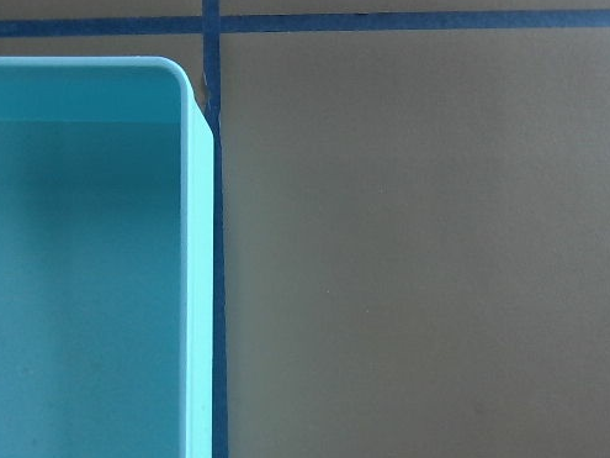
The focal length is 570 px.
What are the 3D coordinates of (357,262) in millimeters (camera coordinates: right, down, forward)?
(33, 21, 349)

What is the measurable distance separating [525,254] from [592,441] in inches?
4.92

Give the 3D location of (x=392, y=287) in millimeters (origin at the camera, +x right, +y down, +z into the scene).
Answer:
(54, 36, 349)

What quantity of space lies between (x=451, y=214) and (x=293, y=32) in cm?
14.5

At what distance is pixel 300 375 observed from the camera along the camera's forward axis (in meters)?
0.351

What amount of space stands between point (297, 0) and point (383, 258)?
6.43 inches

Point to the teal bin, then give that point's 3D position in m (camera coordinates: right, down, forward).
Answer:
(47, 326), at (-0.158, 0.060, 0.352)

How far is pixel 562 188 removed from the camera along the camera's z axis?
0.345 m

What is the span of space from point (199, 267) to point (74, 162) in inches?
4.57

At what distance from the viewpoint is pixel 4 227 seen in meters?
0.352

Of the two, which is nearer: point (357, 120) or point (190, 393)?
point (190, 393)

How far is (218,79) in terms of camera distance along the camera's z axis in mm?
349

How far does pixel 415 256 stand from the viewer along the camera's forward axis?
13.70 inches

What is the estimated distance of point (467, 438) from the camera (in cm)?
34.9

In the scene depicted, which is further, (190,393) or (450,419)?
(450,419)

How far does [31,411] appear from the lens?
1.158 ft

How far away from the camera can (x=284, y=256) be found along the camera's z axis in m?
0.350
